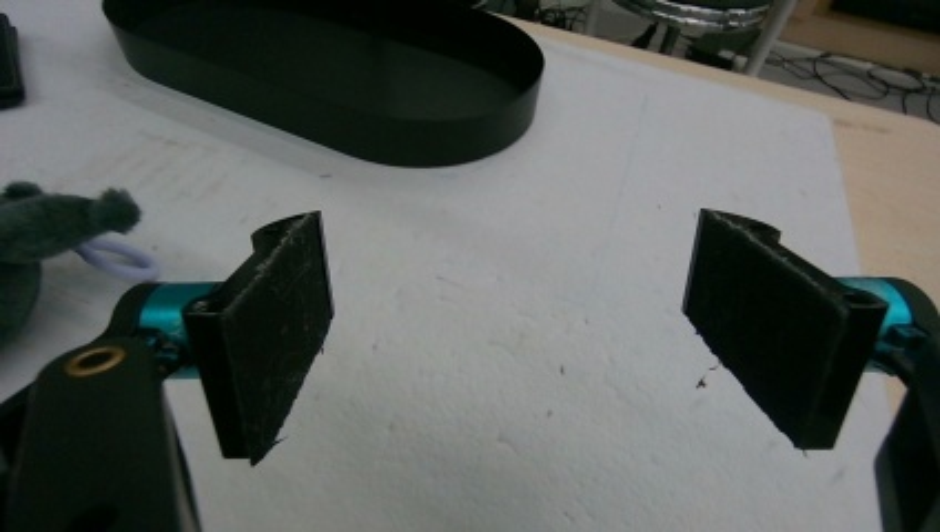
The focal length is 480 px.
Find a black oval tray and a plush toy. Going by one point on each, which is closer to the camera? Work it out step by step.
Black oval tray: at (395, 80), depth ≈ 32.2 cm
Plush toy: at (54, 224), depth ≈ 15.7 cm
Compare the depths: 15.7 < 32.2
Closer to the camera: plush toy
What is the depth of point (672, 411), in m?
0.177
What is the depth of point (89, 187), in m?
0.233
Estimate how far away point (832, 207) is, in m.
0.266
